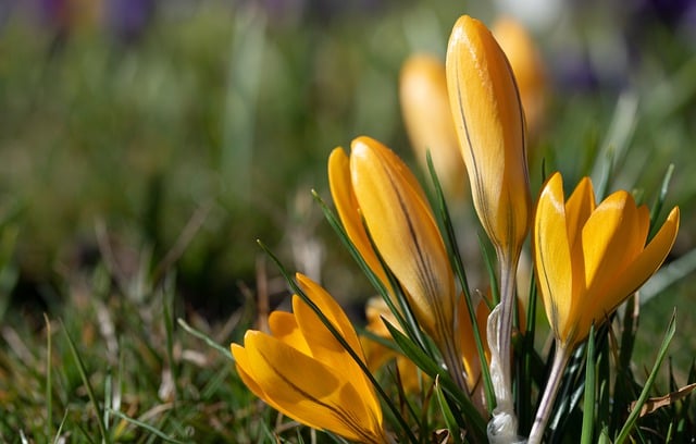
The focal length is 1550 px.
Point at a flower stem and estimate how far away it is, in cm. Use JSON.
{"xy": [506, 319], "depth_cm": 29.0}
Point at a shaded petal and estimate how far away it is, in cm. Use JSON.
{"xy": [555, 258], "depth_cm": 28.4}
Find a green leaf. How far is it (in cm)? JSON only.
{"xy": [461, 281], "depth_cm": 29.6}
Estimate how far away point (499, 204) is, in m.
0.293
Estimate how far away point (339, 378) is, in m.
0.289
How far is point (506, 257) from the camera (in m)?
0.296
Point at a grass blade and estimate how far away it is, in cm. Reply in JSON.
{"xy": [87, 385], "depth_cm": 31.3}
